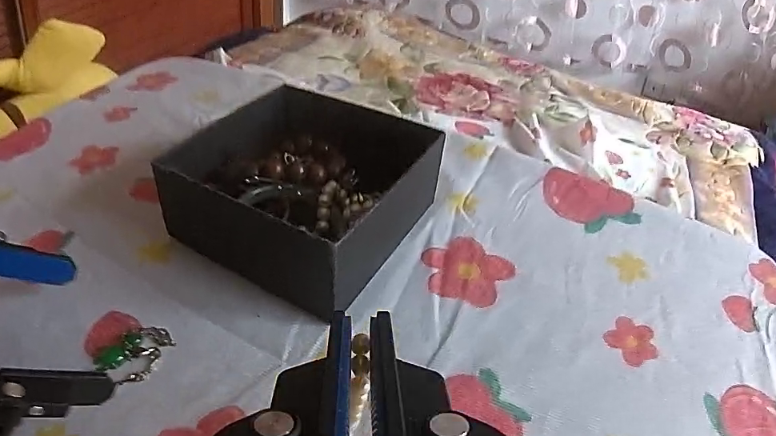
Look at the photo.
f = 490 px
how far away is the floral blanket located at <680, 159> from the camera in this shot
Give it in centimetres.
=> Approximately 96 centimetres.
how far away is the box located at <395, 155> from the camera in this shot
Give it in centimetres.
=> Approximately 32 centimetres.
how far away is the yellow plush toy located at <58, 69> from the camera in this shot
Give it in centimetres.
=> Approximately 65 centimetres.
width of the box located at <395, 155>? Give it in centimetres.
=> About 14 centimetres.
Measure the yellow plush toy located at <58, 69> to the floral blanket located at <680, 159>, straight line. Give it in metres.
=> The distance is about 1.26 metres.
